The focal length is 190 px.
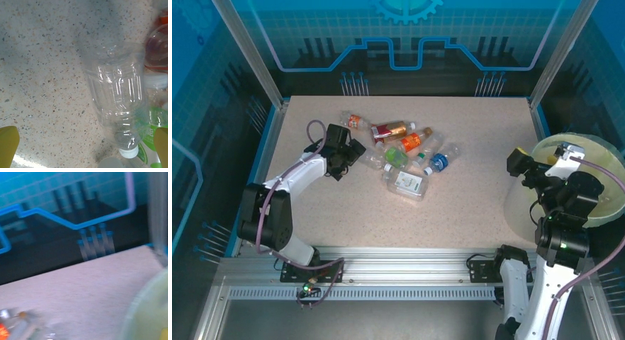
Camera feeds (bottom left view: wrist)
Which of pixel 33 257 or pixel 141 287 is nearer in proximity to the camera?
pixel 141 287

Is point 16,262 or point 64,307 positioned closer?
point 64,307

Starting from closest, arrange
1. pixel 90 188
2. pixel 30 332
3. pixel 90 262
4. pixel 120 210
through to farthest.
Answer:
pixel 30 332 → pixel 90 188 → pixel 120 210 → pixel 90 262

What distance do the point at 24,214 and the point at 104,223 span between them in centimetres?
28.2

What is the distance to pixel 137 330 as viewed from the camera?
0.608 feet

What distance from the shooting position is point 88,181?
24.12 inches

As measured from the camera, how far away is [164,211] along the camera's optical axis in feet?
2.16

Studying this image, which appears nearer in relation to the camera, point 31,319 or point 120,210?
point 31,319

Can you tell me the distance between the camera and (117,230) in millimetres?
719

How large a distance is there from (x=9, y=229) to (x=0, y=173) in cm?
18.4

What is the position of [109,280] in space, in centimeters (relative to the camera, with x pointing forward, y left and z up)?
(64.4, -8.6, -8.3)

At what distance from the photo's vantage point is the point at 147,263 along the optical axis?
665mm

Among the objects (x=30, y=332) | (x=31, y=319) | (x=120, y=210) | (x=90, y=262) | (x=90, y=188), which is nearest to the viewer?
(x=30, y=332)

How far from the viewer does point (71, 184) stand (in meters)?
0.61

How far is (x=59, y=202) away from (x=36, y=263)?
0.26m

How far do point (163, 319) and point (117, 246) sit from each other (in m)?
0.54

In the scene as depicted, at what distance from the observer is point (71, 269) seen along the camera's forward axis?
2.434 ft

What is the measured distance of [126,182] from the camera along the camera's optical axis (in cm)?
63.0

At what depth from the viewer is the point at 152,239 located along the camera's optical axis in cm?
75.4

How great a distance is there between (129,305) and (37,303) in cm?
30.5

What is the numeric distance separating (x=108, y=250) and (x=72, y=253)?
145mm

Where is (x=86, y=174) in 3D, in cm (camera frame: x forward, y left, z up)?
(59.9, -0.7, 25.0)

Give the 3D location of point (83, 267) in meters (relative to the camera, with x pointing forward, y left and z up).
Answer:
(0.734, 0.003, -0.045)
